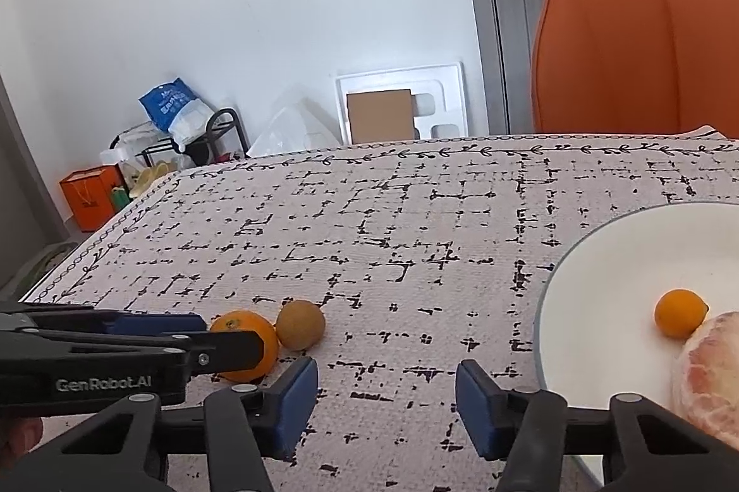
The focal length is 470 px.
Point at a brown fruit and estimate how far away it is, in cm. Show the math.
Position in the image: (299, 321)
Edges: (275, 325), (325, 325)
Size in pixels = 325 − 275 = 50 px
Actual size ≈ 2.6 cm
Distance from the camera = focal length × actual size / size in pixels = 470 × 2.6 / 50 = 24.4 cm
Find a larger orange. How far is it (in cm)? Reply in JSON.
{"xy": [264, 329], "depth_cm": 23.3}
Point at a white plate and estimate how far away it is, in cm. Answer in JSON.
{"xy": [598, 343], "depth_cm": 19.3}
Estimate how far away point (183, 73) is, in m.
1.816
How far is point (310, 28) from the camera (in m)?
1.592
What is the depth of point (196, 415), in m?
0.085
